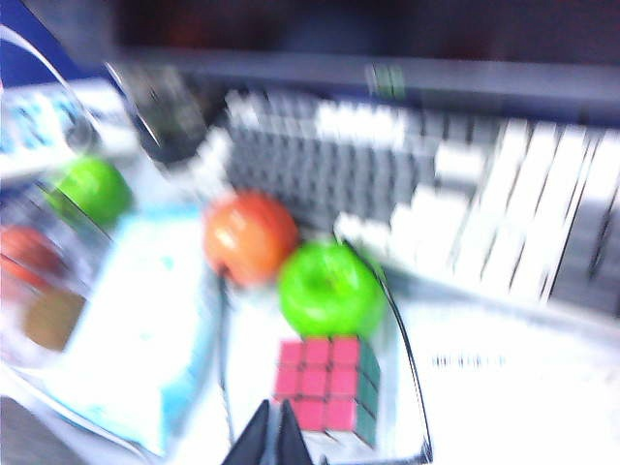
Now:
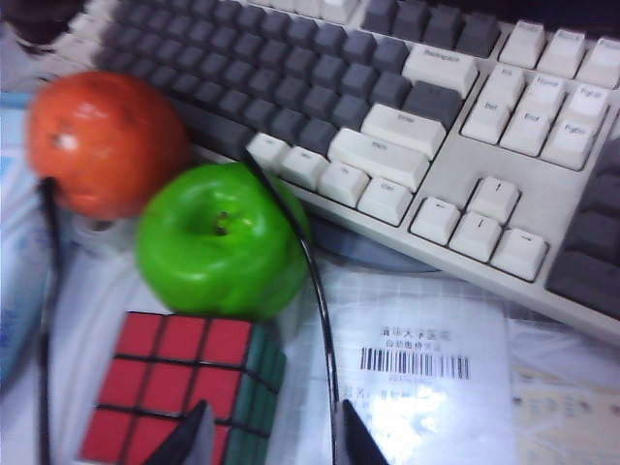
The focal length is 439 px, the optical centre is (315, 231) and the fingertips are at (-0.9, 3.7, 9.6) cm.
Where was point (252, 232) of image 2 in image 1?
[351, 285]
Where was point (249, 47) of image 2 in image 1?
[328, 160]
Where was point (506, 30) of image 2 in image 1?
[502, 125]
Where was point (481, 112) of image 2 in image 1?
[492, 187]
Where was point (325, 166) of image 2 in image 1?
[389, 236]
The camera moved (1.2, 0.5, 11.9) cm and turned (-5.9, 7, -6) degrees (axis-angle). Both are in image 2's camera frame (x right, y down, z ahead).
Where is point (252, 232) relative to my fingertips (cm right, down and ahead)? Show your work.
In image 1: (351, 285)
Lens distortion: small
Corrected for the turn = (351, 285) rotated by (5.9, -7, 6) degrees = (294, 240)
Parallax in x = 294 - 252 = 42 px
Pixels from centre = 294 - 315 = -21 px
Depth = (focal length × move right - pixels from centre × move ahead) / parallax = (439 × 1.2 - (-21) × 11.9) / 42 = (526.8 - (-249.9)) / 42 = 776.7 / 42 = 18.5 cm
Right of the camera = (x - centre x) × depth / focal length = (252 - 315) × 18.5 / 439 = -2.7 cm
Down from the camera = (y - centre y) × depth / focal length = (232 - 231) × 18.5 / 439 = 0.0 cm
From the fingertips = (right, down, depth) - fingertips = (-2.7, 0.0, 18.5) - (-0.9, 3.7, 9.6) = (-1.8, -3.7, 8.9) cm
Between the fingers? no
